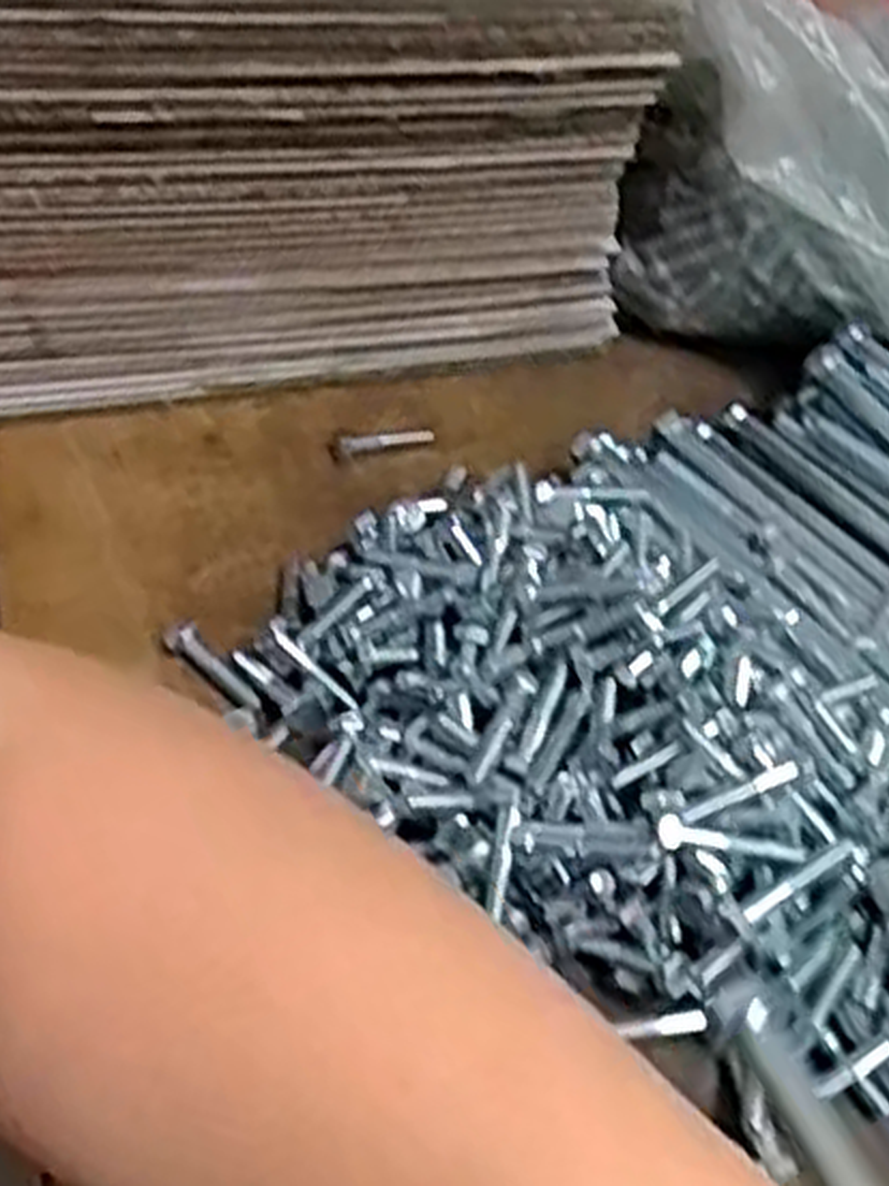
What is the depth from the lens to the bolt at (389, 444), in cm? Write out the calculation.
Edge pixels: (332, 449), (434, 441)
Actual span parallel to the image plane ≈ 4.4 cm
Span in pixels = √((434 − 332)² + (449 − 441)²) = 102 px
Focal length ≈ 1380 px
Depth = focal length × actual span / span in pixels = 1380 × 4.4 / 102 = 59.5 cm
